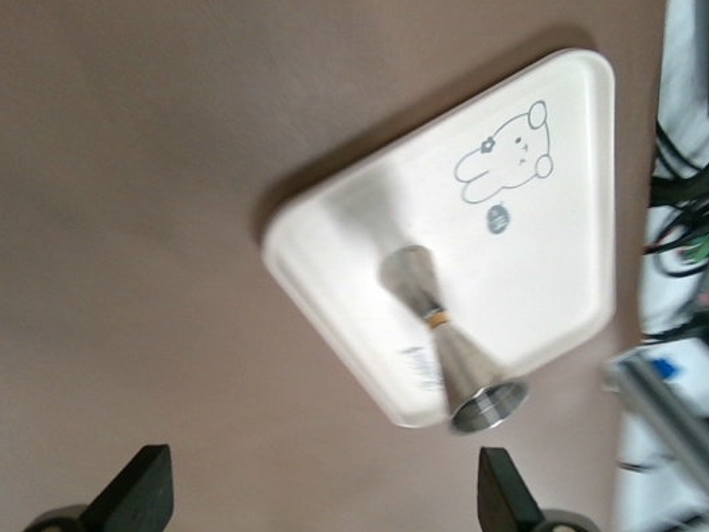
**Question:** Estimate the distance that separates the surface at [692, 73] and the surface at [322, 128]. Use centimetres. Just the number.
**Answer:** 24.4

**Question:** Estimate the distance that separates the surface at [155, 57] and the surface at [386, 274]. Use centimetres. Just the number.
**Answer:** 19.5

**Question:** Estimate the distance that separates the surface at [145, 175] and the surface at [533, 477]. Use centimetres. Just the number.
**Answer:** 70.0

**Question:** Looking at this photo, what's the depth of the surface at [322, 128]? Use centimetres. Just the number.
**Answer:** 27.2

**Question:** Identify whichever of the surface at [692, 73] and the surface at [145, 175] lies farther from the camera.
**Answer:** surface at [692, 73]

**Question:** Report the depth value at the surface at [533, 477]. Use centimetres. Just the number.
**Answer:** 74.1

